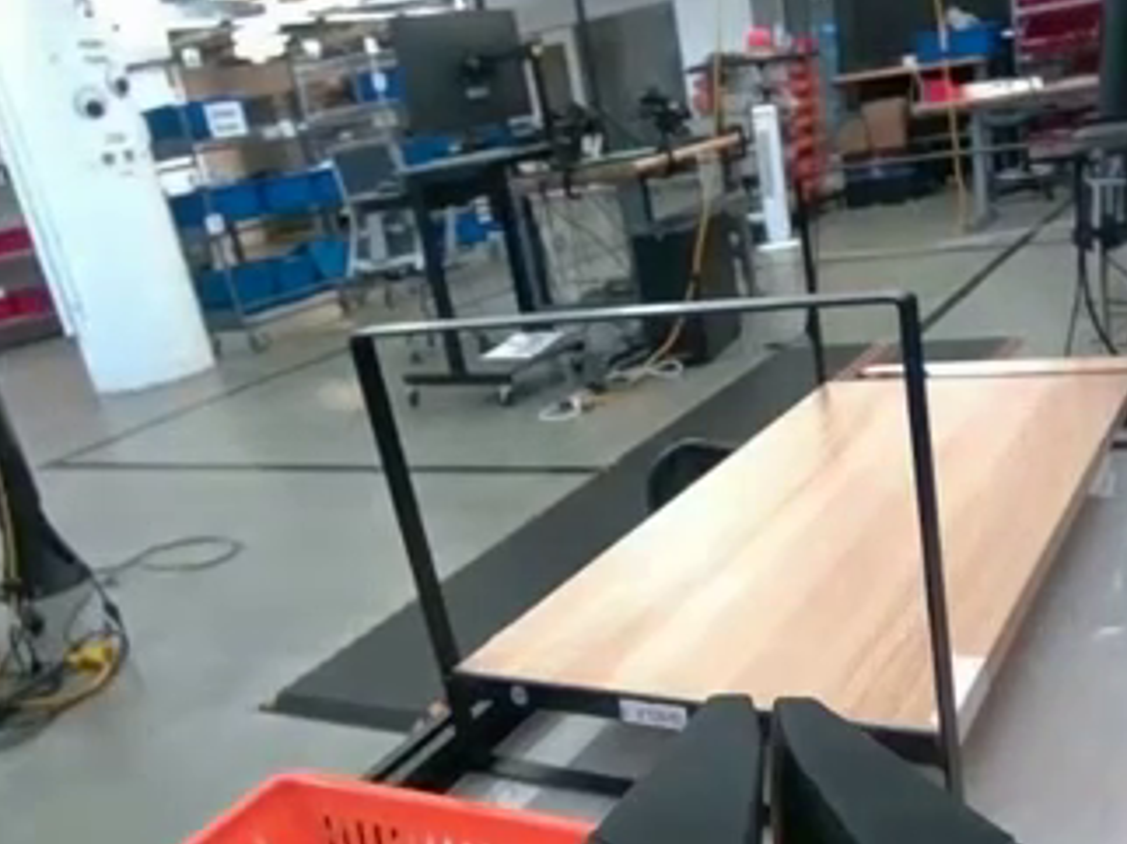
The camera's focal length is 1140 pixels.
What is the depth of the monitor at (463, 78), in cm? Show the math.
True span: about 34.1 cm
Opposite edges: (455, 12), (470, 130)
Span in pixels = sqrt((470 - 455)^2 + (130 - 12)^2) = 119 px
Distance from the camera = focal length * true span / span in pixels = 1140 * 34.1 / 119 = 326.7 cm
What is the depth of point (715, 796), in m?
0.081
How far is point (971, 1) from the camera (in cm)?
367.7
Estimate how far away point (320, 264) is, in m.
4.209
